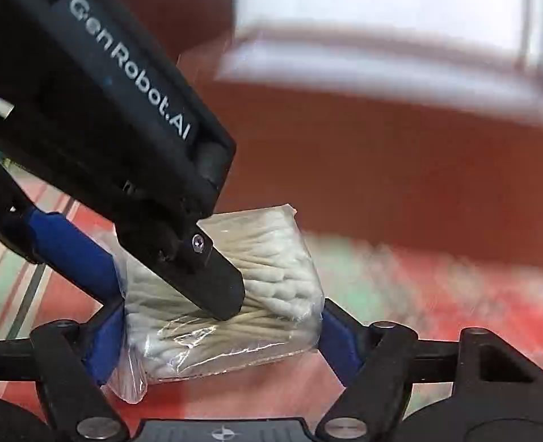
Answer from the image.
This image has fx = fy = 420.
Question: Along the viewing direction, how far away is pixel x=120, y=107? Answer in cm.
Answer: 7.5 centimetres from the camera.

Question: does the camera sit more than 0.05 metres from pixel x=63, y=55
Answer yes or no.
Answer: yes

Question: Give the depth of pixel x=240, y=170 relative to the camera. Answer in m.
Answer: Roughly 0.255 metres from the viewpoint.

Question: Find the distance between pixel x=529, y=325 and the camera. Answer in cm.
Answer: 19.0 centimetres, roughly.

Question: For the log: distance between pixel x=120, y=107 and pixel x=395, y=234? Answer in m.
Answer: Close to 0.206 metres.

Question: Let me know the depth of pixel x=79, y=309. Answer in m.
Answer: I'd say 0.198 metres.

